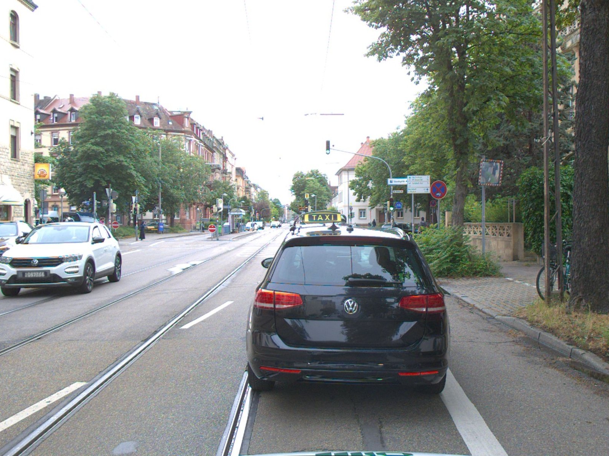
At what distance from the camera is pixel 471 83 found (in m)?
16.2

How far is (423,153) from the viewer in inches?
1806

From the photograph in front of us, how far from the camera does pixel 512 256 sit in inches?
931

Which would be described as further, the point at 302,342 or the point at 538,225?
the point at 538,225

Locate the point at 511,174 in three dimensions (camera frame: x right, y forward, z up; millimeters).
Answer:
(7796, 22798, 1903)

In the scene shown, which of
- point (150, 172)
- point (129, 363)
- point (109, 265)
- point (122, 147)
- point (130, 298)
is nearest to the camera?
point (129, 363)

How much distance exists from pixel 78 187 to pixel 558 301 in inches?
2208

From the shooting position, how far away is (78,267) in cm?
1368

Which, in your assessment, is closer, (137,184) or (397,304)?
(397,304)

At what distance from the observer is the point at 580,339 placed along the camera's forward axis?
7.82m

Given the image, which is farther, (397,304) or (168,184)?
(168,184)

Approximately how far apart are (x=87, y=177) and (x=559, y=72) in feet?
179

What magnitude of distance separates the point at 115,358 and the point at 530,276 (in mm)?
12675

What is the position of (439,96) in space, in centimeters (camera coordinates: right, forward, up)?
(408, 1845, 381)

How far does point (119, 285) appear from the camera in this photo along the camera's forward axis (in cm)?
1499

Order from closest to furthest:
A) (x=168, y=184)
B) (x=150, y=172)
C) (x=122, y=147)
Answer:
(x=122, y=147) → (x=150, y=172) → (x=168, y=184)

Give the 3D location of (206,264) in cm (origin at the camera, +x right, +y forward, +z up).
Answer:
(-353, 2227, -125)

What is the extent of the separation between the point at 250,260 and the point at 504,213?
10535mm

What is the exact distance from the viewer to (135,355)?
23.3 feet

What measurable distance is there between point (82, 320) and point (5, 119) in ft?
108

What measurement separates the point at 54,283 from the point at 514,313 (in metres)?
9.53

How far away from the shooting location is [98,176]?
2295 inches

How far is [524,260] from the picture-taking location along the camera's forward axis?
2297cm
